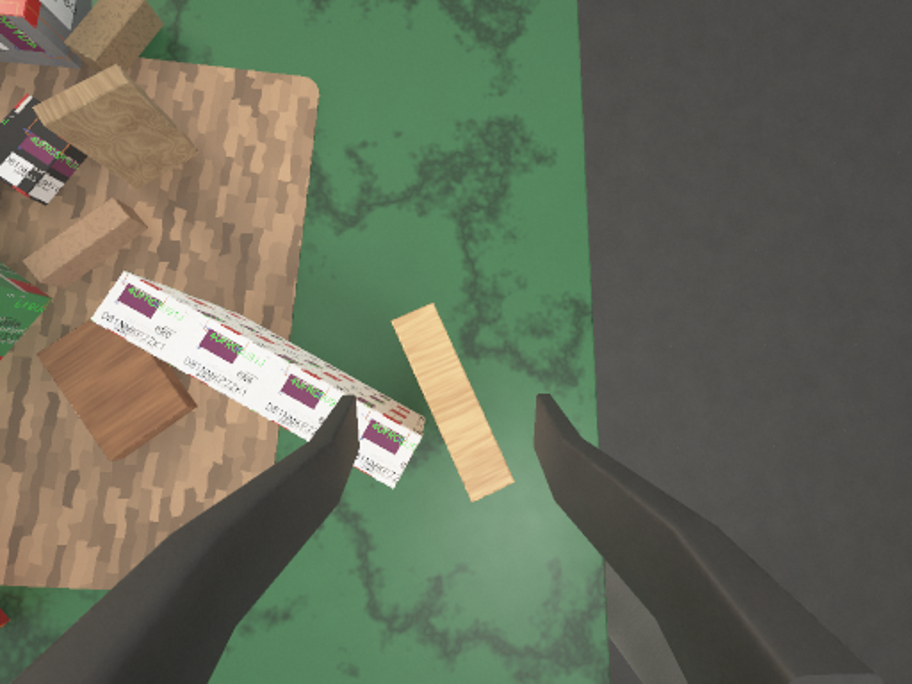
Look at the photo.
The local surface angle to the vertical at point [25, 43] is 0 degrees.
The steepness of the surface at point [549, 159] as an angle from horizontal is 0 degrees.
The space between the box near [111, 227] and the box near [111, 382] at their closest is 4.5 cm.
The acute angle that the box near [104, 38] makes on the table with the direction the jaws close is 59 degrees.
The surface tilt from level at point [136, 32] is 90 degrees.
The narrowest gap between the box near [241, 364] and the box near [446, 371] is 1.1 cm.
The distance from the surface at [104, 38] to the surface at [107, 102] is 13.1 cm.
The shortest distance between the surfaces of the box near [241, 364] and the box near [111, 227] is 11.6 cm.
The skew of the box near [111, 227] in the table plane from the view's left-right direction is 41 degrees.
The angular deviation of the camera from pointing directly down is 7 degrees.
